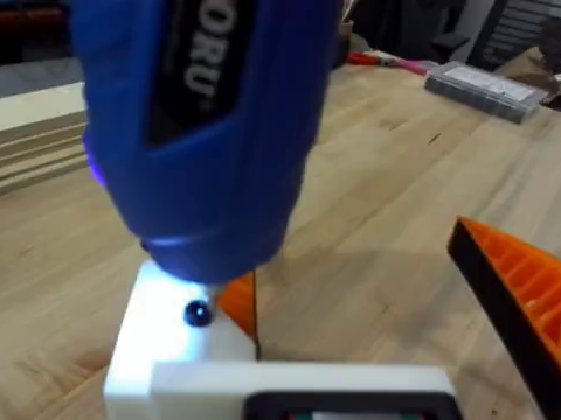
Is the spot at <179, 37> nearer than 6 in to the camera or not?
Yes
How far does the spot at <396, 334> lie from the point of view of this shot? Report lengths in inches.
Around 14.3 in
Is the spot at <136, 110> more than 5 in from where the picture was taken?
No
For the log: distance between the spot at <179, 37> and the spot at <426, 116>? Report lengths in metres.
Around 0.730 m
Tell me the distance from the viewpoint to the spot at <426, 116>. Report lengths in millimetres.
Around 749 mm
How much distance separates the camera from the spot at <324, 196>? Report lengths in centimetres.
Around 51.0 cm
